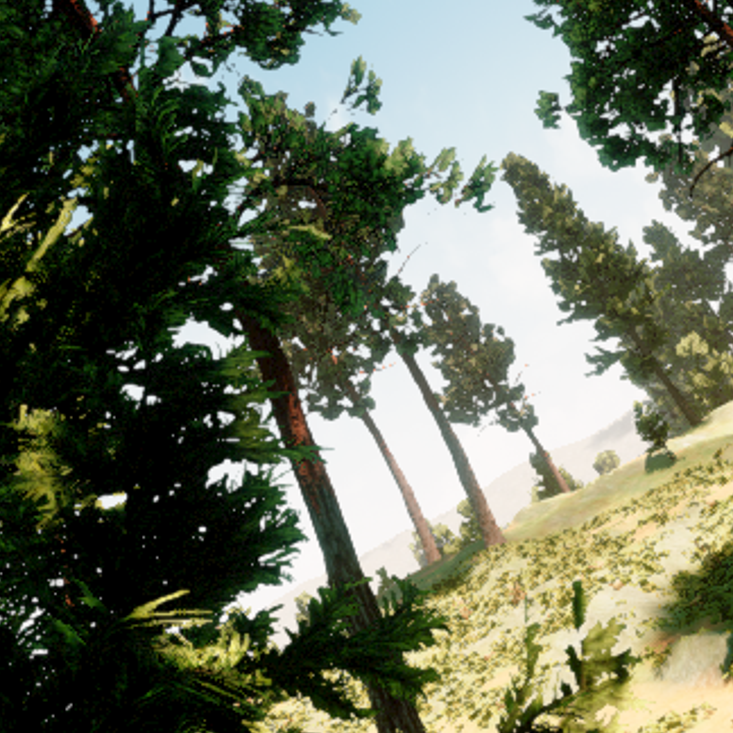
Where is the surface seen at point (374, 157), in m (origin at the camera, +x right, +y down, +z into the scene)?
(0.12, -2.83, 9.38)

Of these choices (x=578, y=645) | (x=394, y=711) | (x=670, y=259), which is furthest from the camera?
(x=670, y=259)

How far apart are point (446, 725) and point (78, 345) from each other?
2329 cm

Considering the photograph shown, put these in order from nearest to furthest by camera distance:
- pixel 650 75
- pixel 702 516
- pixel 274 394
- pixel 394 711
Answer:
pixel 274 394, pixel 394 711, pixel 650 75, pixel 702 516

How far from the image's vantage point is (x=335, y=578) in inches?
430

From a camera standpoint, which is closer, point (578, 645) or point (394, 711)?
point (394, 711)

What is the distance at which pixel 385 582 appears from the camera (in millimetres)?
58195

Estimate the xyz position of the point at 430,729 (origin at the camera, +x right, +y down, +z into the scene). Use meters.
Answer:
(2.07, 10.75, 23.60)

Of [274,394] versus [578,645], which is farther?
[578,645]

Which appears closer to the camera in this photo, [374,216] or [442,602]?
[374,216]

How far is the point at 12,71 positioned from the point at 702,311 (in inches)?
2798

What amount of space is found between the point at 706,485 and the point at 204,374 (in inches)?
1294

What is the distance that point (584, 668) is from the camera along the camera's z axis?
4.93 m

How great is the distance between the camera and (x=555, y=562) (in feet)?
98.6

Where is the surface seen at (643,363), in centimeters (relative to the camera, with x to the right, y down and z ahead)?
(1926, -45, 4918)

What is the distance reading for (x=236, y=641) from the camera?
1.77m

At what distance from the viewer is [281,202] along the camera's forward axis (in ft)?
146

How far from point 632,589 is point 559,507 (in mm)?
18333

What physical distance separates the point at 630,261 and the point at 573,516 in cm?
2103

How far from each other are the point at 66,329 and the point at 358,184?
730cm

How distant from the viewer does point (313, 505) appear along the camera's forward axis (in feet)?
36.4

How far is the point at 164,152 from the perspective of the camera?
2468mm

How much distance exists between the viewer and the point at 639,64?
58.9ft
